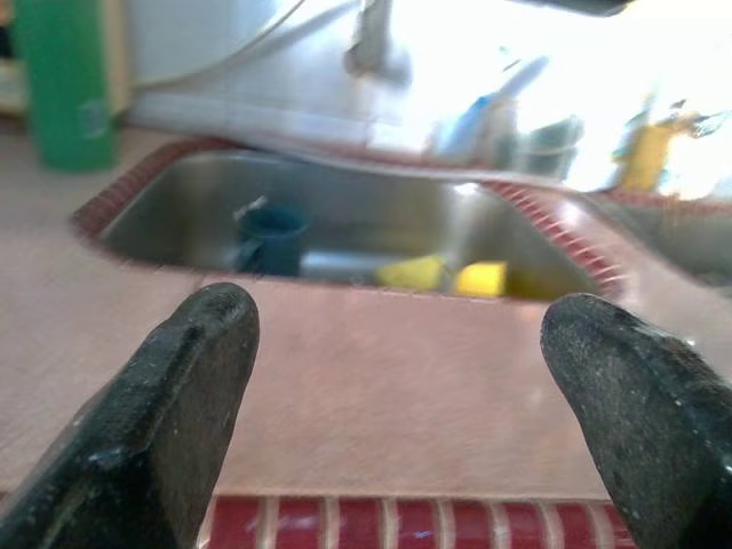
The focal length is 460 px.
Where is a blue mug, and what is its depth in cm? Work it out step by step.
Pixel: (270, 229)
Endpoints: (240, 235), (302, 245)
Apparent size = sqrt((302 - 240)**2 + (245 - 235)**2) = 63 px
Actual size ~ 7.0 cm
Depth = focal length * actual size / apparent size = 460 * 7.0 / 63 = 51.1 cm
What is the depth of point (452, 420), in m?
0.197
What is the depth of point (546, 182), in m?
0.597
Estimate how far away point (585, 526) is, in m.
0.163
